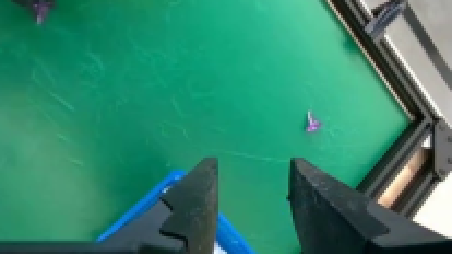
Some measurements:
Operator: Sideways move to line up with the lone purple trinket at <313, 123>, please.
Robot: 8.2 centimetres to the right
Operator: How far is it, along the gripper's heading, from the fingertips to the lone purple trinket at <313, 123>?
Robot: approx. 25.5 centimetres
